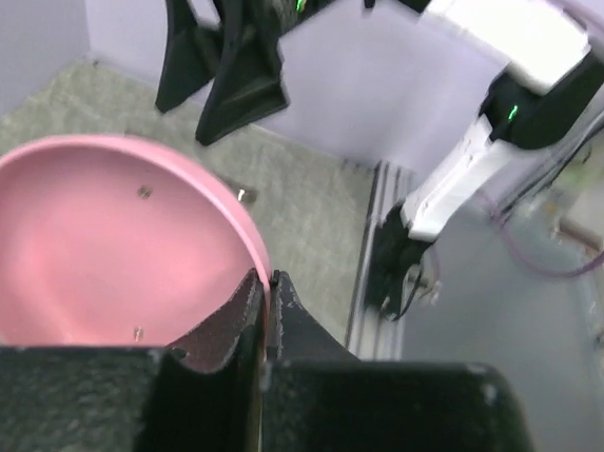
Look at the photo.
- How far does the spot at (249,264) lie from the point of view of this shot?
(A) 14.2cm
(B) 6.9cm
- A
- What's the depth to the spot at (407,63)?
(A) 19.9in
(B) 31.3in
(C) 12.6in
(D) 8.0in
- B
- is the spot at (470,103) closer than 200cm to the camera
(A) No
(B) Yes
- B
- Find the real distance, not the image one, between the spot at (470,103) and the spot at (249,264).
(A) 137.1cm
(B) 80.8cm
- B
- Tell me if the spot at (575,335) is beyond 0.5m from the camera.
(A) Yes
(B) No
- A
